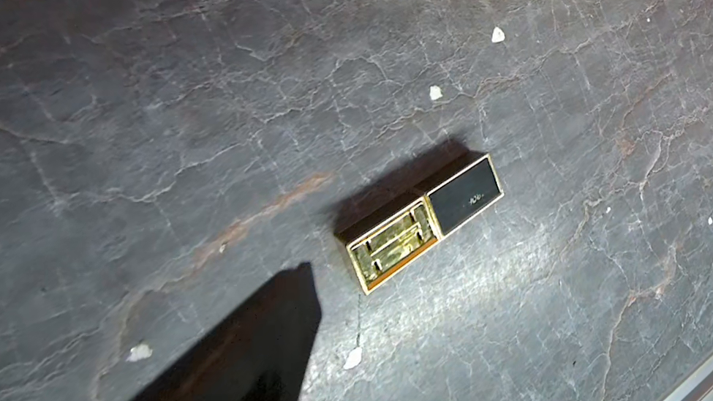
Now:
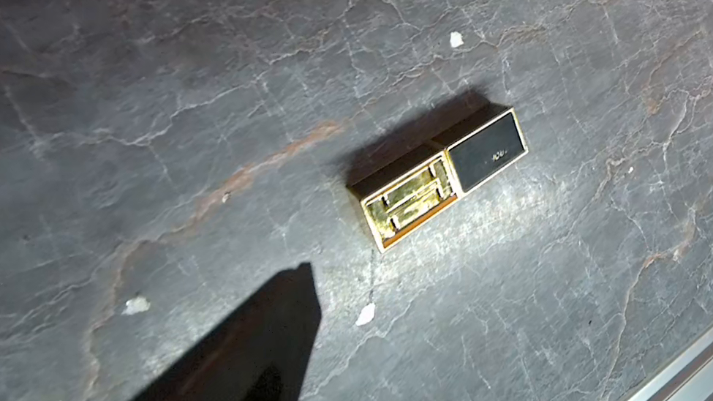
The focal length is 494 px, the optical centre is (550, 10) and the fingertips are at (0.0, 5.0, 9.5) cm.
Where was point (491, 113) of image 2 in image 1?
[468, 159]
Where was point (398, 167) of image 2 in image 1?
[382, 213]
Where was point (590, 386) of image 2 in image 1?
out of view
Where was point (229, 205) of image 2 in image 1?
[226, 255]
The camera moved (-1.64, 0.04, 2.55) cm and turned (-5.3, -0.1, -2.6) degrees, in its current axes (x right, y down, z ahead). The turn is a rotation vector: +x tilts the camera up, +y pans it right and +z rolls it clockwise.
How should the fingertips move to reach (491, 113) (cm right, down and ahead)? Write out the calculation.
Same point in image 1: (468, 159)
Lens distortion: small
Corrected for the turn = (468, 159) rotated by (5.3, 0.1, 2.6) degrees = (465, 107)
Shift in x = 465 − 491 = -26 px
Pixels from centre = 465 − 550 = -85 px
Depth = (focal length × move right − pixels from centre × move ahead) ÷ shift = (494 × (-1.64) − (-85) × 2.55) ÷ (-26) = (-810.16 − (-216.75)) ÷ (-26) = -593.41 ÷ (-26) = 22.8 cm
Right of the camera ≈ -2.7 cm
Down from the camera ≈ 4.4 cm
From the fingertips = (right, down, depth) − fingertips = (-2.7, 4.4, 22.8) − (0.0, 5.0, 9.5) = (-2.7, -0.6, 13.3) cm
Between the fingers? no
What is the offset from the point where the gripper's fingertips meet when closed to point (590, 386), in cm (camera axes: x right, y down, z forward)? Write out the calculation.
Same point in image 1: out of view, so can't triangulate
Depth ≈ 27.7 cm
Right of the camera ≈ 2.3 cm
Down from the camera ≈ 19.8 cm
From the fingertips = (right, down, depth) − fingertips = (2.3, 19.8, 27.7) − (0.0, 5.0, 9.5) = (2.3, 14.8, 18.2) cm
Between the fingers? no
